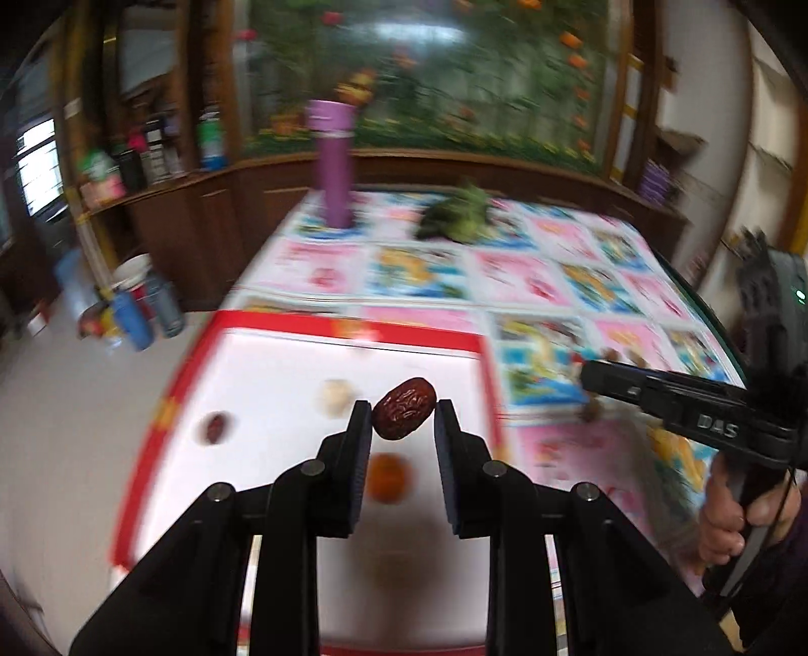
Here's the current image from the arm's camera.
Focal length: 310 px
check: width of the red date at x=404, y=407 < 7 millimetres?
no
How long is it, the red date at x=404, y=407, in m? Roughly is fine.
It's about 0.03 metres long.
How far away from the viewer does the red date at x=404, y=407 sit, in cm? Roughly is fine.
Somewhere near 11 centimetres.
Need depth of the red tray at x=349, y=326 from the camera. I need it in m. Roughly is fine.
The depth is 0.27 metres.
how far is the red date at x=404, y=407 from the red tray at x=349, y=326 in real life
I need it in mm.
170 millimetres
